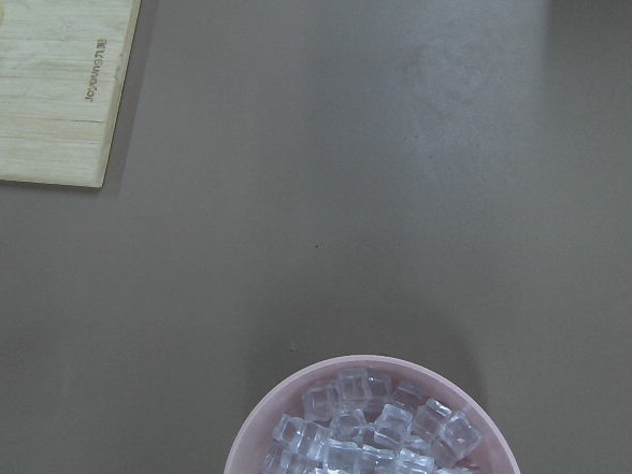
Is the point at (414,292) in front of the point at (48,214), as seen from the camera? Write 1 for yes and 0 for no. 1
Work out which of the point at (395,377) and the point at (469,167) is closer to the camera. the point at (395,377)
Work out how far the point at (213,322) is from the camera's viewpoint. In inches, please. about 18.1 inches
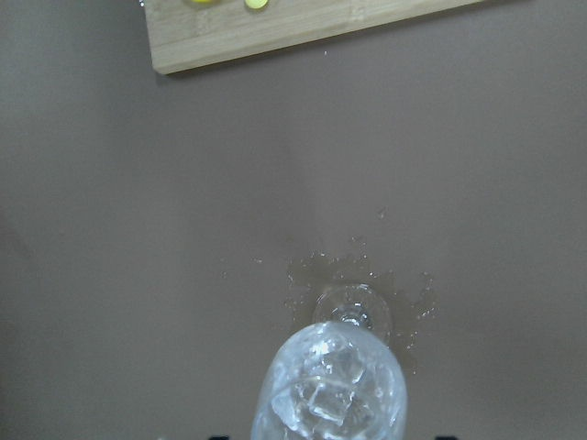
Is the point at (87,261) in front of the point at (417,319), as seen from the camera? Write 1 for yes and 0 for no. 0
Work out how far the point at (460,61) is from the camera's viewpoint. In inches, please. about 13.7 inches
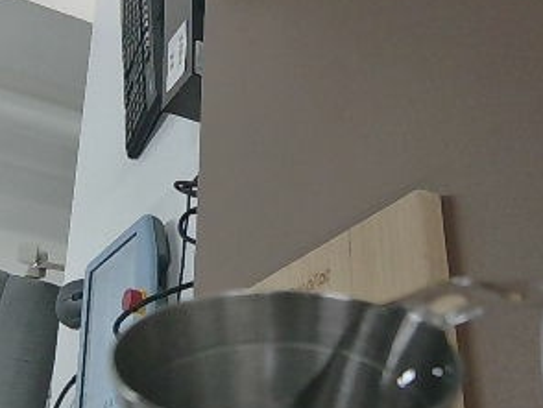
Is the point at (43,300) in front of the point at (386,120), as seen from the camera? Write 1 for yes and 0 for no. 0
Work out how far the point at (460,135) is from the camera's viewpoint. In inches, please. about 19.3 inches
